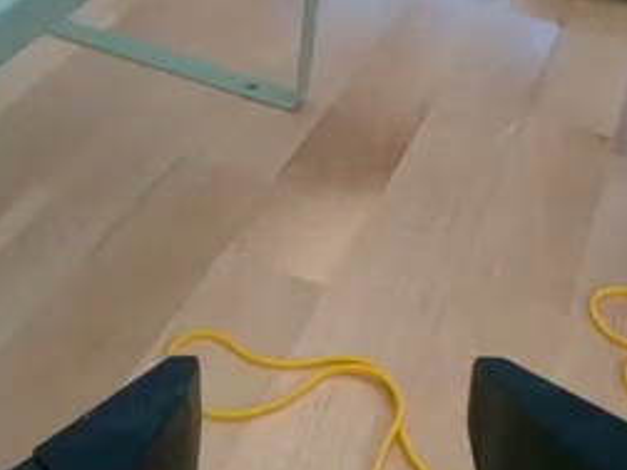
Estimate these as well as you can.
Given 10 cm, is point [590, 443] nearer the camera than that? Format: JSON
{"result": true}

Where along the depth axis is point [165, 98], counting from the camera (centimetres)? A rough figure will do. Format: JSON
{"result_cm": 41}

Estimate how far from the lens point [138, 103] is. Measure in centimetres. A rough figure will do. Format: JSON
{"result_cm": 41}

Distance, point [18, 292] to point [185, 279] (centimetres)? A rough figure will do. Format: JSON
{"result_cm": 7}

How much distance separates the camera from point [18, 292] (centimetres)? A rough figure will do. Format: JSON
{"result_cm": 31}

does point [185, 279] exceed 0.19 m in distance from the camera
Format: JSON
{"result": true}

